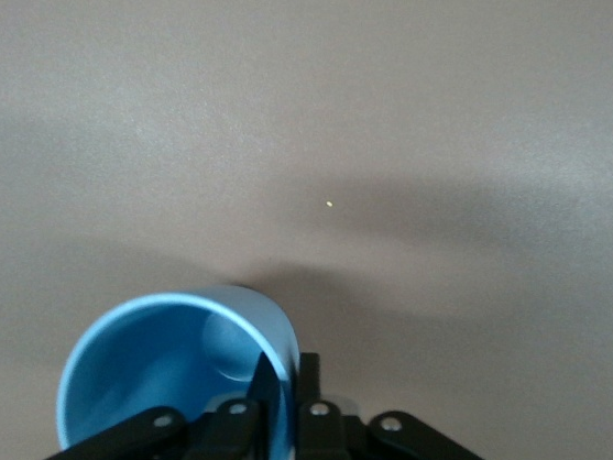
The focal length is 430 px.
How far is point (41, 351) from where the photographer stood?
0.248 m

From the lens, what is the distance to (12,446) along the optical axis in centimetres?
25.6

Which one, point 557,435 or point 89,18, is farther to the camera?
point 557,435

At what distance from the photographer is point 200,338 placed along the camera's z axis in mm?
227

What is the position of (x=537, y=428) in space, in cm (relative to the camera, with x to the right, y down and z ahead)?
(13.8, 11.8, 24.8)

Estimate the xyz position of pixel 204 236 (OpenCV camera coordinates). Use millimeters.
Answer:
(-57, 3, 238)

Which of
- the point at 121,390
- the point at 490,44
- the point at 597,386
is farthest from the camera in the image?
the point at 597,386

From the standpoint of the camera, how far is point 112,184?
235 mm

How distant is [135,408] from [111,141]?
0.138 metres

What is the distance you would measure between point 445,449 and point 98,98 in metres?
0.230

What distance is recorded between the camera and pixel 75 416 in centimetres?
15.2

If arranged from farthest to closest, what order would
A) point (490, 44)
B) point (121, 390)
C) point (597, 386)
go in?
point (597, 386), point (490, 44), point (121, 390)

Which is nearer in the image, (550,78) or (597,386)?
(550,78)

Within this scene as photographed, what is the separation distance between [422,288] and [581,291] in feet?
0.300

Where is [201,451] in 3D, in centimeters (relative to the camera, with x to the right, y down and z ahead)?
(-2.4, 5.0, 9.6)

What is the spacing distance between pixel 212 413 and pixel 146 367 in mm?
81

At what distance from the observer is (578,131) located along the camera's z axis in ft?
0.743

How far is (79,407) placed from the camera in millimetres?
154

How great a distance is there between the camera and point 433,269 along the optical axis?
0.238m

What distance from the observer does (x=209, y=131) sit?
0.231 metres

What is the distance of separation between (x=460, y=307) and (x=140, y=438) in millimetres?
186

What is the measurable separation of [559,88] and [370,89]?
0.101m

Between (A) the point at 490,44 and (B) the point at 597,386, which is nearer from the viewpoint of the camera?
(A) the point at 490,44
